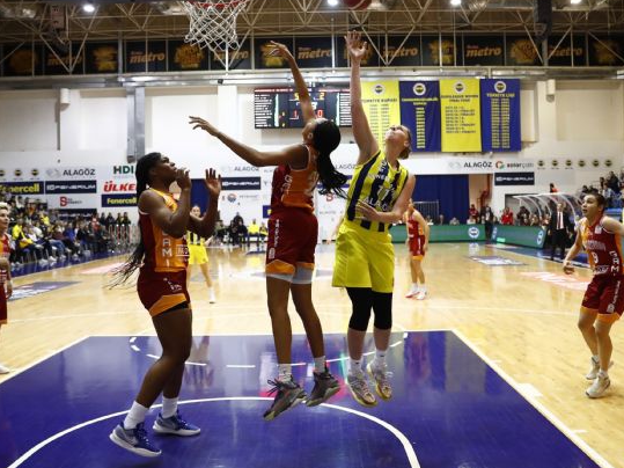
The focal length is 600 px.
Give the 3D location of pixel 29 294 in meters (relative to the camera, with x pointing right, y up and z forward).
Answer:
(-5.64, -1.21, 11.71)

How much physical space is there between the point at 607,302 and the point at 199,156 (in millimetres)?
23680

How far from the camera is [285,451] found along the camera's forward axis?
3812 mm

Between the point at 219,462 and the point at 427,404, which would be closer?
the point at 219,462

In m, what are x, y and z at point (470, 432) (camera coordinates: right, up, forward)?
(1.08, -1.35, 4.10)

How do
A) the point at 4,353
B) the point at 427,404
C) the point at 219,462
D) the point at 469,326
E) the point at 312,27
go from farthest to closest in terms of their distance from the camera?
the point at 312,27 > the point at 469,326 > the point at 4,353 > the point at 427,404 > the point at 219,462

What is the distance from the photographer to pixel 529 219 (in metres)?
24.3

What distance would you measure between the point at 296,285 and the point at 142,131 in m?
24.7

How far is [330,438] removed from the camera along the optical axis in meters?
4.06

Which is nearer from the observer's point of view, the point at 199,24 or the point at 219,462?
the point at 219,462

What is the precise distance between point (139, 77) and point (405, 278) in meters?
18.7

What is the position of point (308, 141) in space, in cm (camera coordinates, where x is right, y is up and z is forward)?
(-3, 63, 408)

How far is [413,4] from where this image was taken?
2599 centimetres

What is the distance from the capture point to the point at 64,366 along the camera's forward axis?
6.04m

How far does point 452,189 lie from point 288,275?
25.4m

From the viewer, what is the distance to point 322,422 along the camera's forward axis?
14.4 ft

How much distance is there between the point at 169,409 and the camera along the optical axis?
412 centimetres

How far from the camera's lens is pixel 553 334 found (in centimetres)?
739

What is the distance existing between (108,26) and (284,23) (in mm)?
8011

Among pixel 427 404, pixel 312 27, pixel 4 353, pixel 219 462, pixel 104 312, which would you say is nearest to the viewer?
pixel 219 462

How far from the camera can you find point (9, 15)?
22.8 metres

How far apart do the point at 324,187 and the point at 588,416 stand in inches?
101

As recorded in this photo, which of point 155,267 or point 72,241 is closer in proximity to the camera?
point 155,267
